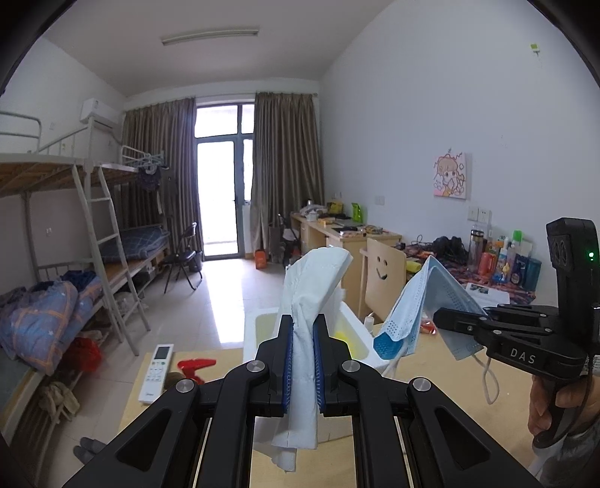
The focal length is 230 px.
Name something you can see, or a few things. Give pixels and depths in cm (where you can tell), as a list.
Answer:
- white folded tissue (315, 278): 12.9 cm
- blue face masks (424, 297): 15.0 cm
- wooden table (484, 415)

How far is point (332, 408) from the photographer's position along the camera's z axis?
66 millimetres

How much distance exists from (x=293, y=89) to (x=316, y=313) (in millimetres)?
4156

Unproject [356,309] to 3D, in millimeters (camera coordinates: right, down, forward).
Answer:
(468, 409, 1921)

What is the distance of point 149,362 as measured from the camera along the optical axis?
421mm

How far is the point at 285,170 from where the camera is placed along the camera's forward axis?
11.212 feet

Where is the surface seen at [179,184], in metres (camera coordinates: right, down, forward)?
(-1.880, -1.183, 3.061)

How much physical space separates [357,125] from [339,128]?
1.714 feet

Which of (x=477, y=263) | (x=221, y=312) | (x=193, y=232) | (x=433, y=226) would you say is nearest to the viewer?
(x=477, y=263)

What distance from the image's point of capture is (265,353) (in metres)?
0.091

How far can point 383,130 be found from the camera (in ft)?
6.022

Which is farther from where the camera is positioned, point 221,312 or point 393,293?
point 221,312

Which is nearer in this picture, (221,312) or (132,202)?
(221,312)

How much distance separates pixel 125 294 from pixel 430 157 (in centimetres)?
289.8

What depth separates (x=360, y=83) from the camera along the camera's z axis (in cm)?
200.7

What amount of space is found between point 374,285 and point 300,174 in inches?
108.96

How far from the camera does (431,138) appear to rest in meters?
1.293

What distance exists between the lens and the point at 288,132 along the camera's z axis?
3263 mm
